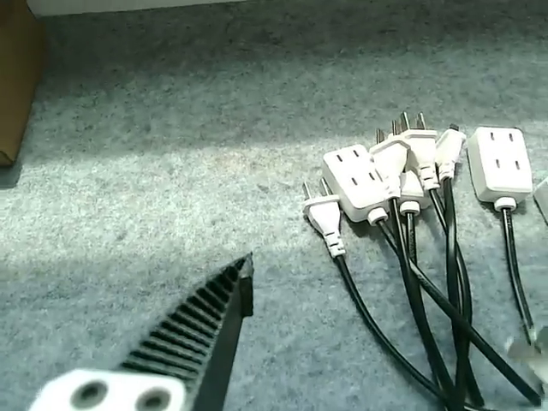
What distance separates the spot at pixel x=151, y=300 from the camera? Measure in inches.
Its depth is about 9.0 inches.
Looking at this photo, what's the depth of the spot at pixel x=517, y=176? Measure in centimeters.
23.8 centimeters from the camera.
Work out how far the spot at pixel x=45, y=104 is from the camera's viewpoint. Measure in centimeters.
Somewhere near 31.5 centimeters.
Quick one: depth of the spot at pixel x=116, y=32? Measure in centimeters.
Estimated at 35.8 centimeters.
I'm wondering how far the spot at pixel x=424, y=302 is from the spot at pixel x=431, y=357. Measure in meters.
Around 0.033 meters, point to point.
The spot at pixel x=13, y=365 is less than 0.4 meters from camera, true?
Yep.
